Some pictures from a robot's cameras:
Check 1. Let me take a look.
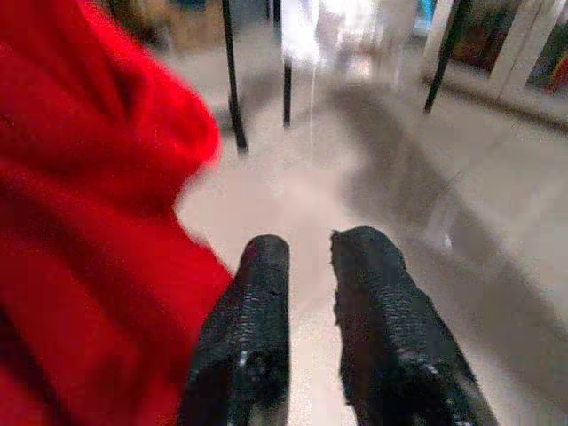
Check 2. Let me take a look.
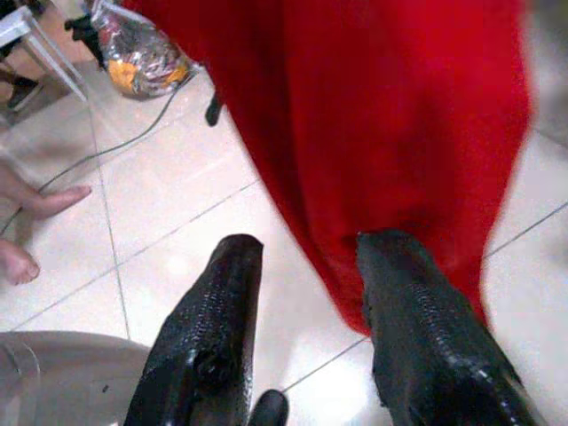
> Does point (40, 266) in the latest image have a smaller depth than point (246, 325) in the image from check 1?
no
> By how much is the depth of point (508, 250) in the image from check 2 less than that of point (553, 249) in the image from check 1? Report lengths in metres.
0.173
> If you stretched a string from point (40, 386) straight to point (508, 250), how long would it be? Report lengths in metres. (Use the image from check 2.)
0.766
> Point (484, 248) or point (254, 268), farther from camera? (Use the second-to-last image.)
point (484, 248)
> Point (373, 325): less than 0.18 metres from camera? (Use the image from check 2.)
yes
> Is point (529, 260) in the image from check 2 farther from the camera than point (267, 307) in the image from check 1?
yes
